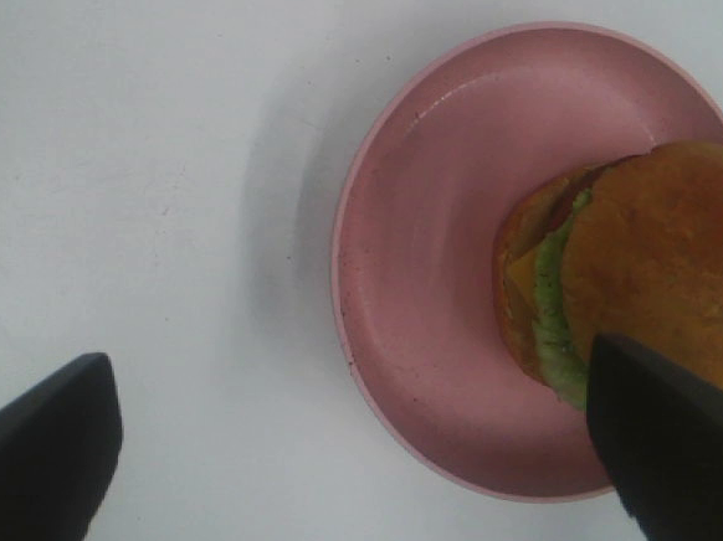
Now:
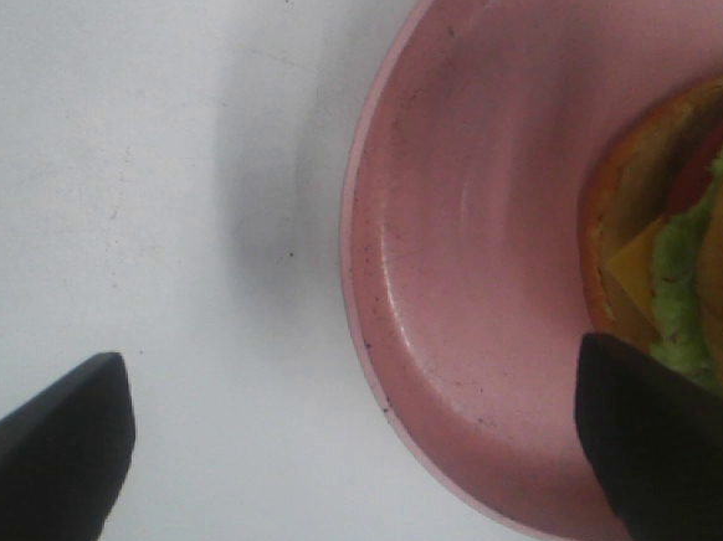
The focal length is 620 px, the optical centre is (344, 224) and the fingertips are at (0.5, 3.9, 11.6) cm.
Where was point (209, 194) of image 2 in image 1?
[236, 206]
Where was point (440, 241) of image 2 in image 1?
[397, 259]
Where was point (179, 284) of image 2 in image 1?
[204, 270]
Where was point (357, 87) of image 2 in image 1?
[350, 145]
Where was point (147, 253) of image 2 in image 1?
[184, 244]
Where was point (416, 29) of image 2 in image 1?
[394, 110]
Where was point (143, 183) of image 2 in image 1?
[190, 191]
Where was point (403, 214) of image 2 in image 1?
[373, 236]
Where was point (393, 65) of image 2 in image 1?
[377, 132]
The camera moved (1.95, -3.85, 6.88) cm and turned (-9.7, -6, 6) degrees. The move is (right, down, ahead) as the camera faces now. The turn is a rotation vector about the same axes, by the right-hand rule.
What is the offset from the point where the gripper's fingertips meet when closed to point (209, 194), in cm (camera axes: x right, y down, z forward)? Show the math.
Same point in image 1: (236, 206)
Lens distortion: small
Without the rotation = (236, 206) rotated by (9.7, 6, -6) degrees = (294, 109)
Shift in x = 294 - 209 = 85 px
Pixels from centre = 294 - 344 = -50 px
Depth = (focal length × move right - pixels from centre × move ahead) / shift = (620 × 1.95 - (-50) × 6.88) / 85 = (1209 - (-344)) / 85 = 1553 / 85 = 18.3 cm
Right of the camera = (x - centre x) × depth / focal length = (209 - 344) × 18.3 / 620 = -4.0 cm
Down from the camera = (y - centre y) × depth / focal length = (194 - 224) × 18.3 / 620 = -0.9 cm
From the fingertips = (right, down, depth) - fingertips = (-4.0, -0.9, 18.3) - (0.5, 3.9, 11.6) = (-4.5, -4.8, 6.7) cm
Between the fingers? no
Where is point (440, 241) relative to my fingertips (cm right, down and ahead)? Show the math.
Same point in image 1: (397, 259)
Lens distortion: small
Without the rotation = (397, 259) rotated by (9.7, 6, -6) degrees = (462, 144)
Shift in y = 144 - 241 = -97 px
Pixels from centre = 144 - 224 = -80 px
Depth = (focal length × move down - pixels from centre × move ahead) / shift = (620 × (-3.85) - (-80) × 6.88) / (-97) = (-2387 - (-550.4)) / (-97) = -1836.6 / (-97) = 18.9 cm
Right of the camera = (x - centre x) × depth / focal length = (440 - 344) × 18.9 / 620 = 2.9 cm
Down from the camera = (y - centre y) × depth / focal length = (241 - 224) × 18.9 / 620 = 0.5 cm
From the fingertips = (right, down, depth) - fingertips = (2.9, 0.5, 18.9) - (0.5, 3.9, 11.6) = (2.4, -3.4, 7.3) cm
Between the fingers? no
